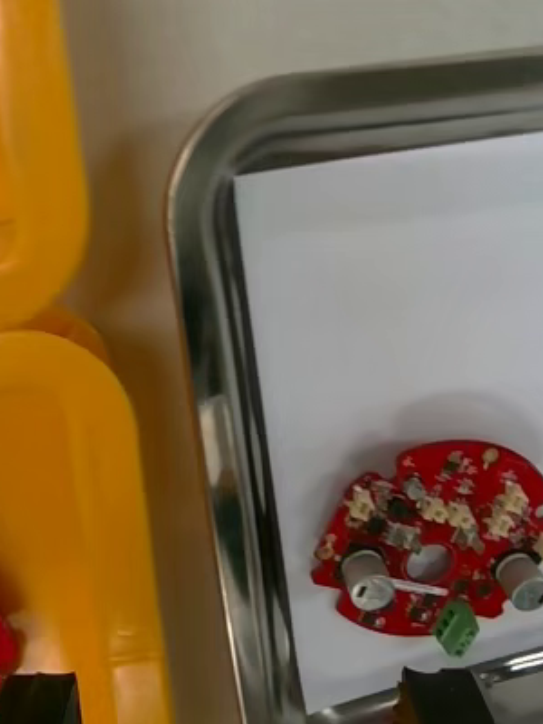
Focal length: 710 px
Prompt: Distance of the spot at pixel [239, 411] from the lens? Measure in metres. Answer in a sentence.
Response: In this image, the depth of the spot at pixel [239, 411] is roughly 0.232 metres.

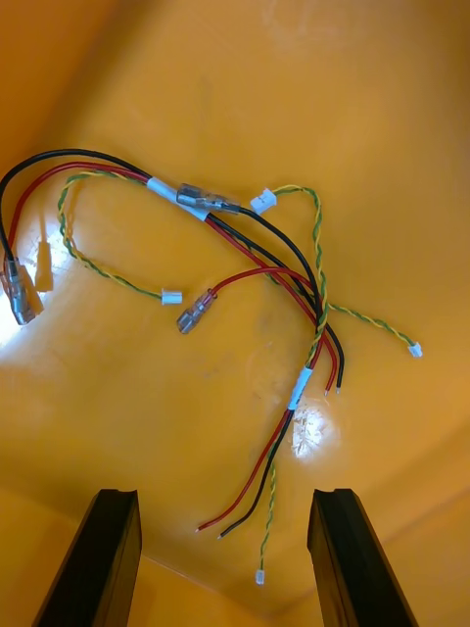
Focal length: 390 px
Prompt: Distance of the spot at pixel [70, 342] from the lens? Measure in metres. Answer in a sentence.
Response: In this image, the depth of the spot at pixel [70, 342] is roughly 0.169 metres.

